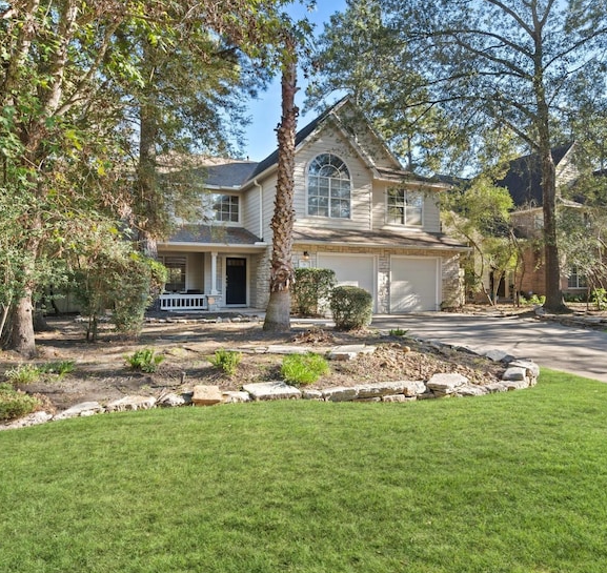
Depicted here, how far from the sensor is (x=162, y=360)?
629cm

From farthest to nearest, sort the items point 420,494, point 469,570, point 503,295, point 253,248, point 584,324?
point 503,295 > point 253,248 > point 584,324 > point 420,494 > point 469,570

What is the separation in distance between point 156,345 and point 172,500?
546 centimetres

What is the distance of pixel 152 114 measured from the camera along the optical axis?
30.0ft

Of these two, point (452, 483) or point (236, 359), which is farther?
point (236, 359)

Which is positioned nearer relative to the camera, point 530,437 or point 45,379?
point 530,437

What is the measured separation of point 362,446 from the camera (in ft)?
12.3

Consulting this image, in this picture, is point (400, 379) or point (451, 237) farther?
point (451, 237)

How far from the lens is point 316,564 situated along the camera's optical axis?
2.23 m

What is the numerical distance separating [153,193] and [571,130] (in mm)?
12617

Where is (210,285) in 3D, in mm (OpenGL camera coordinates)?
(-3757, 36, -18503)

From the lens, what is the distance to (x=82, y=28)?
5.82m

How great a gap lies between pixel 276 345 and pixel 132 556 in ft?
18.2

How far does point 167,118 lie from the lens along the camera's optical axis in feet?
31.6

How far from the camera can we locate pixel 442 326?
42.6 feet

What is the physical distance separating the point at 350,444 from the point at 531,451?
1.43 meters

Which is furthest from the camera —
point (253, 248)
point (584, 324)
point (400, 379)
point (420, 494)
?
point (253, 248)

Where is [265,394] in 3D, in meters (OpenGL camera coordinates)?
(-0.44, -1.27, -5.30)

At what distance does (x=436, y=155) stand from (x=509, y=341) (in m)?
8.44

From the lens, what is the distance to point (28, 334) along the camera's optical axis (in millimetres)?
6998

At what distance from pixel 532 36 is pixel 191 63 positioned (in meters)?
11.9

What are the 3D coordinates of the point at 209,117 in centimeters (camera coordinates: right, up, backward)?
(-237, 429, -1162)

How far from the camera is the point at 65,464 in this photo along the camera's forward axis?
11.4ft
